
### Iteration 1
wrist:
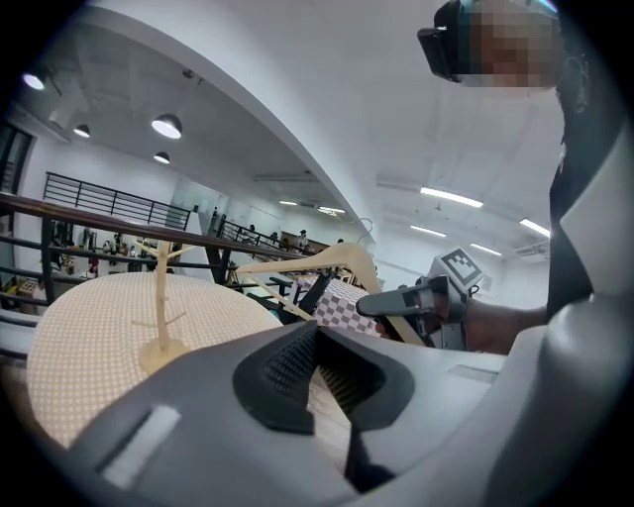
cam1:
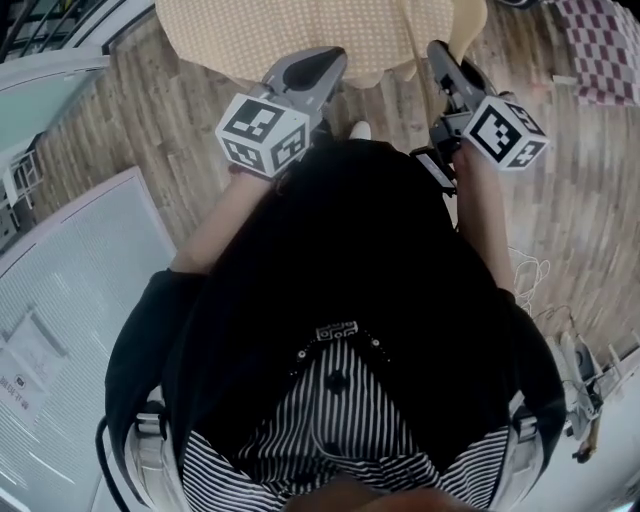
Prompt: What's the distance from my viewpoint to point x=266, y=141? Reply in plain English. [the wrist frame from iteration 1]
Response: The estimated depth of point x=266, y=141 from the camera is 3.78 m.


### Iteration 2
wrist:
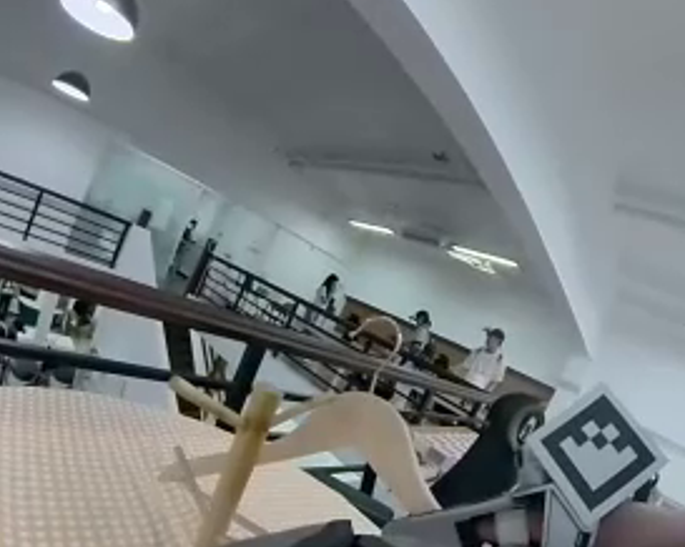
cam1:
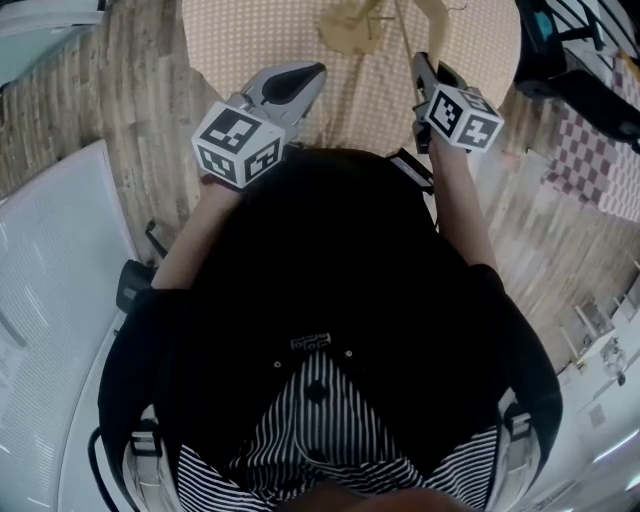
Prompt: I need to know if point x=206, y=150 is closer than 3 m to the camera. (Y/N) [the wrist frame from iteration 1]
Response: N

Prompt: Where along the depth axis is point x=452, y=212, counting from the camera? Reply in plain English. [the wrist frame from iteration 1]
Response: From where the picture was taken, point x=452, y=212 is about 3.92 m away.

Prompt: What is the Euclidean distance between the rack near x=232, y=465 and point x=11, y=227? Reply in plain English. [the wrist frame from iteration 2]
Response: Taking depth into account, the rack near x=232, y=465 and point x=11, y=227 are 7.10 m apart.

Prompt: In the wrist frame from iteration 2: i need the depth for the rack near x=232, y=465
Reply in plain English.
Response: From the look of it, the rack near x=232, y=465 is 0.24 m from the camera.

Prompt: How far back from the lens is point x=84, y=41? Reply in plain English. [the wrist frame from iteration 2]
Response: Measured from the camera, point x=84, y=41 is 4.70 m away.

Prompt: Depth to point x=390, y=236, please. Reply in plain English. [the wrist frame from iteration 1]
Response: The range from the camera to point x=390, y=236 is 6.40 m.

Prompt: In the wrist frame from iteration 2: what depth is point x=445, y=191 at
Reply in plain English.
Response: Looking through the camera, point x=445, y=191 is about 6.07 m away.

